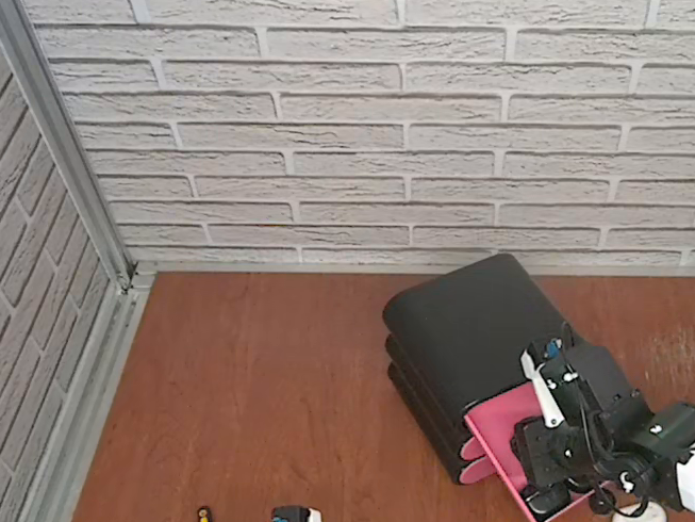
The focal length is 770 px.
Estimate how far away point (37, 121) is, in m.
1.016
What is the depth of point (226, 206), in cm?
117.7
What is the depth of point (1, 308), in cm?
93.9
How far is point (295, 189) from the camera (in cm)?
115.2
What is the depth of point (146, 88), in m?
1.025
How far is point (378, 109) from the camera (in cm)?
104.4
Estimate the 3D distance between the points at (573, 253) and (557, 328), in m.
0.331
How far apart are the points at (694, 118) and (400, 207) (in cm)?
44.1
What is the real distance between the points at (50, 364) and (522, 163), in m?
0.723
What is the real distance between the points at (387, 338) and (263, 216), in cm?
35.6
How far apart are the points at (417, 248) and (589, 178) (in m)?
0.292
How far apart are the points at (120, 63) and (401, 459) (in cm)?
62.9
